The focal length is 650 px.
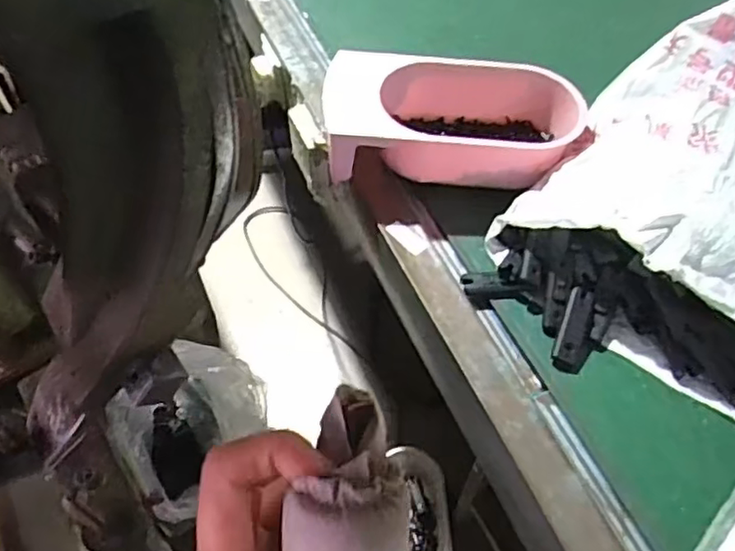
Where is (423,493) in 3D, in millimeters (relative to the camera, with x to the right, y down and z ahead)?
(122, 476, 1434)

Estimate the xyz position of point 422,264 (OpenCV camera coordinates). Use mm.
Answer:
(62, -12, 736)

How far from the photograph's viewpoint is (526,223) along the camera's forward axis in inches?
27.68

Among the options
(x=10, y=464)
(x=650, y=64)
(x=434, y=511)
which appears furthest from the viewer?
(x=434, y=511)

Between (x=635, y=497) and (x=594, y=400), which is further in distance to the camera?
(x=594, y=400)

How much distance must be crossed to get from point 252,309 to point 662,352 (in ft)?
4.23

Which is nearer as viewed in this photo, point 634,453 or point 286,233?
point 634,453

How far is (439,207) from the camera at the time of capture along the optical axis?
0.81 meters

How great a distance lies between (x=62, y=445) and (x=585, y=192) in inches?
21.91

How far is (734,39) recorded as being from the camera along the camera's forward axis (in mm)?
780

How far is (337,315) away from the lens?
67.75 inches

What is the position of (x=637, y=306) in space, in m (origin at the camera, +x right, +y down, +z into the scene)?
(0.283, 0.032, 0.699)

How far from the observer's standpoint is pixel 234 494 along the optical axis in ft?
0.70

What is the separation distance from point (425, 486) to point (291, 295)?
0.63 meters

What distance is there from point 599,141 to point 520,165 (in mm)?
97

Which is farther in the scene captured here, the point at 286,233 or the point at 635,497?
the point at 286,233

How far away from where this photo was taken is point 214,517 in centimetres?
21.3

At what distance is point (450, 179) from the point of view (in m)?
0.77

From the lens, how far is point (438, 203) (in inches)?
31.84

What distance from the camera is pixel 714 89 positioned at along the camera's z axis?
78.2cm

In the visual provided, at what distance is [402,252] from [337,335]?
992 mm

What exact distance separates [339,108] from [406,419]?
1021mm

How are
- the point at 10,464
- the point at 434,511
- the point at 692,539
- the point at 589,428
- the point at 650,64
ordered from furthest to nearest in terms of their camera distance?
the point at 434,511 → the point at 650,64 → the point at 589,428 → the point at 692,539 → the point at 10,464
